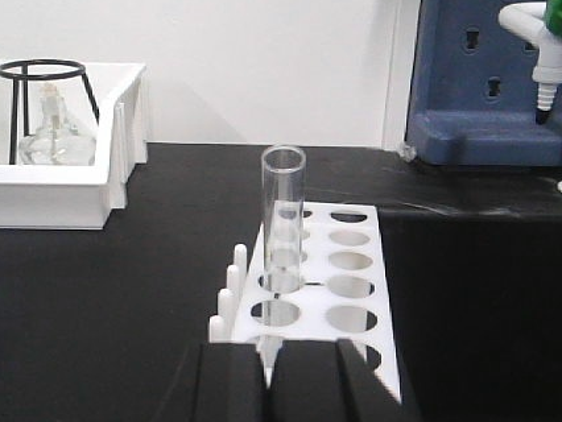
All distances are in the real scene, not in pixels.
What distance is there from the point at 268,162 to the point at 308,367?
221 mm

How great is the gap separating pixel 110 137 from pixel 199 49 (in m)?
0.27

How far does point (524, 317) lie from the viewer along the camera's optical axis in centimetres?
68.9

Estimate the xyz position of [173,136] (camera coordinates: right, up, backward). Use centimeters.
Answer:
(-13.9, 9.6, -83.9)

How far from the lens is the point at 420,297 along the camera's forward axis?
0.68 m

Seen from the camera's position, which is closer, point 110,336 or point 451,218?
point 110,336

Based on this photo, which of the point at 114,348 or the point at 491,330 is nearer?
the point at 114,348

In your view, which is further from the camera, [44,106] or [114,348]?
[44,106]

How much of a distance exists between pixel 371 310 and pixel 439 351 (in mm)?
438

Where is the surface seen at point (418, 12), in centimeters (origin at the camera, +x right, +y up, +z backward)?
(16.0, 23.2, -76.9)

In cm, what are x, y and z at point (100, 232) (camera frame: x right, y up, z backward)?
(-16.3, -2.0, -58.7)

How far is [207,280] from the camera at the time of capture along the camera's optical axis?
51.4 centimetres

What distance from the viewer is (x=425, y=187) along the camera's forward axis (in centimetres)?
71.1

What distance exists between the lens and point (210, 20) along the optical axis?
0.78 metres

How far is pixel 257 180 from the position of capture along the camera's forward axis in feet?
2.38

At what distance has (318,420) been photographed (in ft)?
0.31

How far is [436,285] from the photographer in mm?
674

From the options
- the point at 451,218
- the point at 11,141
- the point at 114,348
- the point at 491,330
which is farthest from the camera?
the point at 491,330

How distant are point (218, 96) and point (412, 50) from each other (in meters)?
0.24

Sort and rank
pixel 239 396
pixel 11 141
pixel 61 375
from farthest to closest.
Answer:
1. pixel 11 141
2. pixel 61 375
3. pixel 239 396

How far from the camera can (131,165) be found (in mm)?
721

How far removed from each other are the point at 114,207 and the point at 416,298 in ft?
1.05

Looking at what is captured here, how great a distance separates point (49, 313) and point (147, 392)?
0.392 ft
